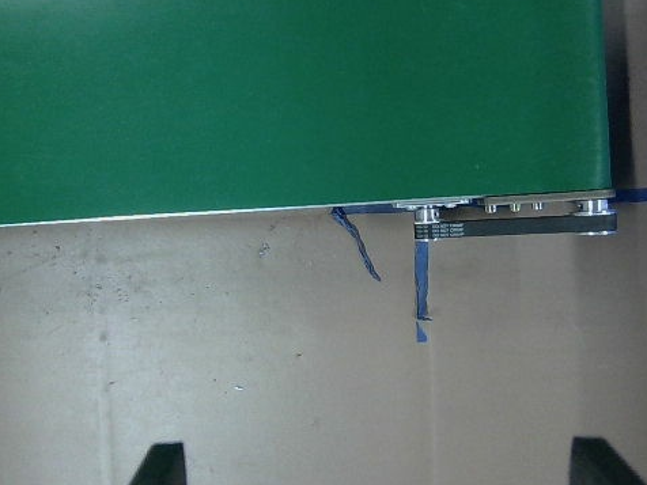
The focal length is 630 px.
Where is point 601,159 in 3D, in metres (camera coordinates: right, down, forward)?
(0.168, -0.050, 0.381)

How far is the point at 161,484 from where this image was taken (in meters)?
0.127

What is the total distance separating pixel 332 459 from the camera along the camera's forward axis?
48.0cm

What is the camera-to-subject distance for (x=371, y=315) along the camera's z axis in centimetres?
47.1

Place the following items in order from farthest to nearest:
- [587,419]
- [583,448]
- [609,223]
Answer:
1. [587,419]
2. [609,223]
3. [583,448]

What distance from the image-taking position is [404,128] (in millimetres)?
389

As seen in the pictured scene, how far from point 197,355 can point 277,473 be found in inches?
4.27

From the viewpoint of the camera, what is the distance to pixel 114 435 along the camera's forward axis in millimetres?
493

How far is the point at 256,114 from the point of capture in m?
0.396

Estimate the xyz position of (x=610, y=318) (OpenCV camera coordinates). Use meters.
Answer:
(0.208, 0.055, 0.457)

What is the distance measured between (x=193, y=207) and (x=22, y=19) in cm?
16.5

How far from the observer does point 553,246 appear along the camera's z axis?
0.457 meters

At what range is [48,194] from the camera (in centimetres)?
40.9

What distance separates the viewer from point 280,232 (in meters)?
0.473

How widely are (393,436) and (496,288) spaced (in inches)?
5.29

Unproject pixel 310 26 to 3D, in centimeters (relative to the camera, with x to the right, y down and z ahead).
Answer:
(-0.8, -13.4, 39.0)

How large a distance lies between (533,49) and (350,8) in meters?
0.115

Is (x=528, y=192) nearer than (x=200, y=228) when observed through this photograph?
Yes

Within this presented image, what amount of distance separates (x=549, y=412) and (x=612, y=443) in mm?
50

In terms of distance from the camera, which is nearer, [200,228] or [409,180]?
[409,180]

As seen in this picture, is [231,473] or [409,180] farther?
[231,473]

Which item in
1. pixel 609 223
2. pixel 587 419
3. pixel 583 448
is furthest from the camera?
pixel 587 419

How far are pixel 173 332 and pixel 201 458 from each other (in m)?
0.099
